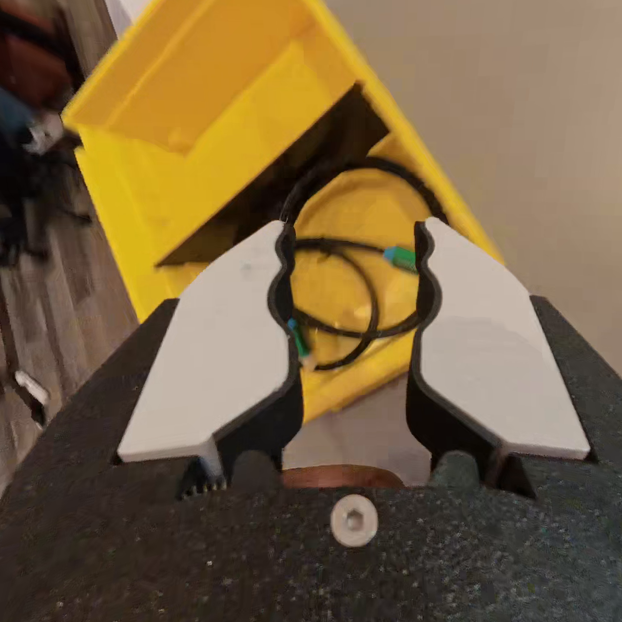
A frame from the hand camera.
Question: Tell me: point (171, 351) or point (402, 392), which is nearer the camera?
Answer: Point (171, 351)

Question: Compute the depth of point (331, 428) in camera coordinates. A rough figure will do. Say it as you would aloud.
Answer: Thirty-three centimetres

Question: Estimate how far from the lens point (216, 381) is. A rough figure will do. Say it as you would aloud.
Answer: Eight centimetres

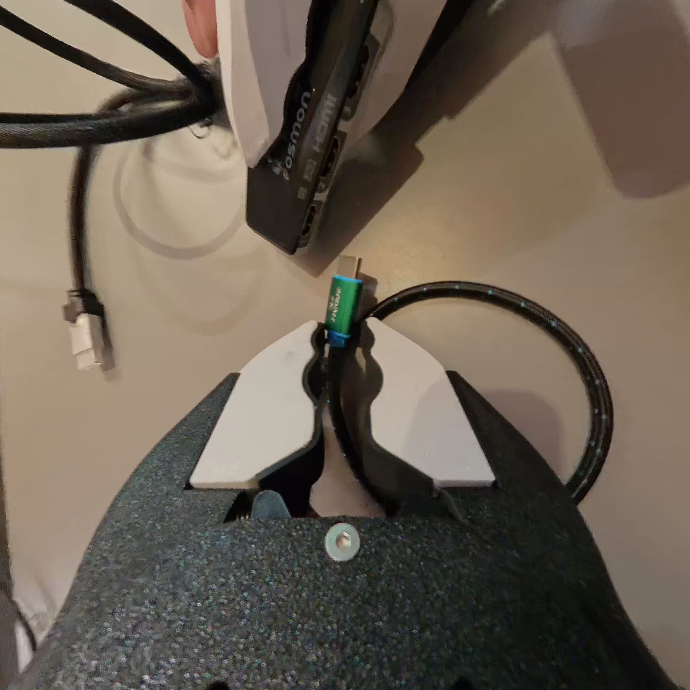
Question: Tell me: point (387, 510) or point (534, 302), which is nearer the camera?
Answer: Point (534, 302)

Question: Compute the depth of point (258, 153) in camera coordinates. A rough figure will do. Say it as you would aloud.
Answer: Twelve centimetres

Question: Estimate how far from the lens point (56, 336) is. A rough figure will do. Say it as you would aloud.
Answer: Twenty-three centimetres

